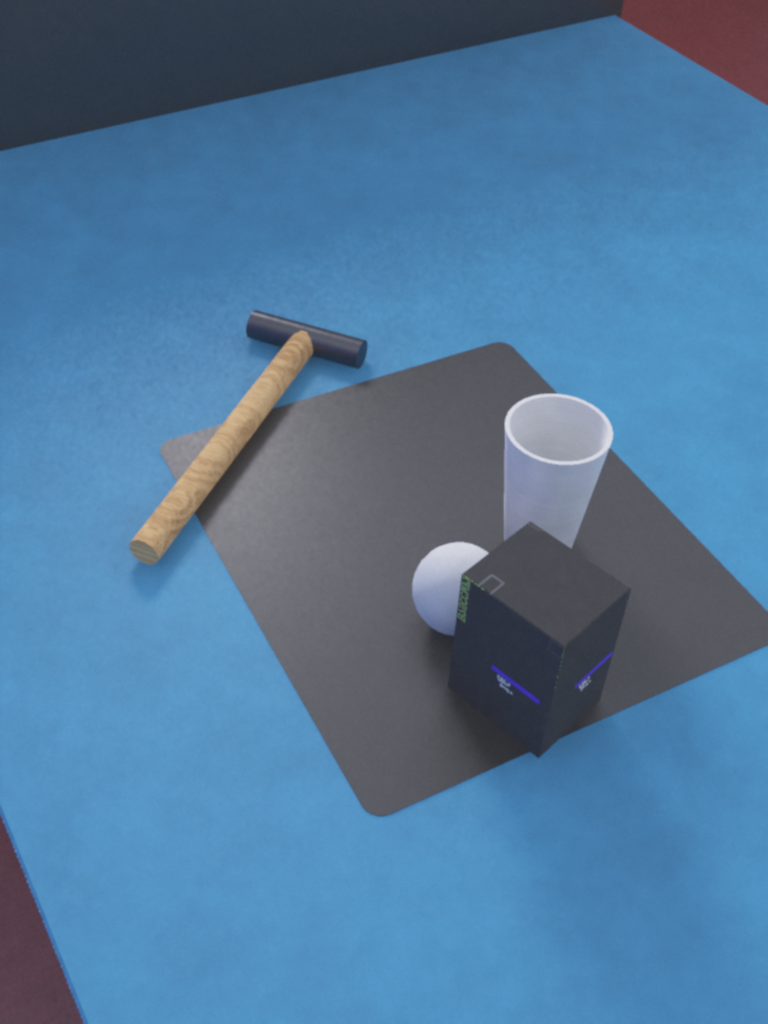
How much is the distance from the box at (535,636) to the hammer at (244,421)?
=> 36.8 centimeters
If I'm looking through this camera, how far away is the cup at (550,481)?
=> 82.7 centimeters
Guess how far the spot at (472,598) is from the lens.
=> 73.7 centimeters
